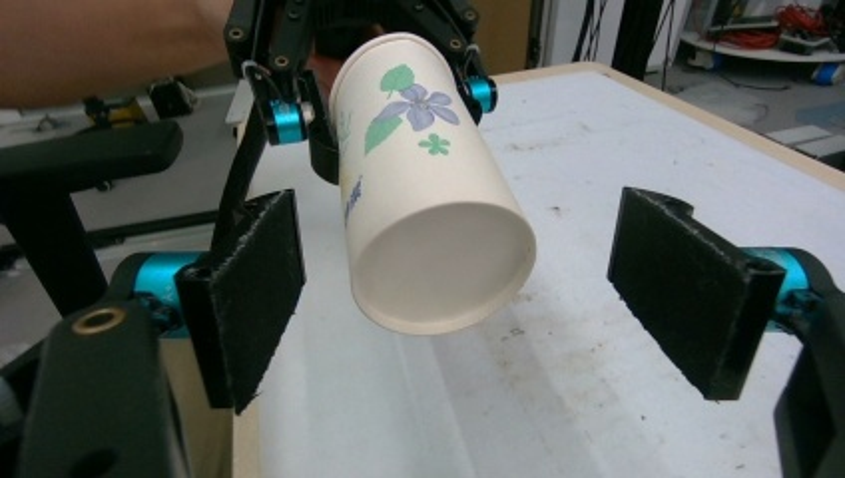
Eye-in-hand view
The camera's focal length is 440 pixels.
Give your best guess for how wide the paper cup is.
(1) 78 mm
(2) 47 mm
(3) 28 mm

2

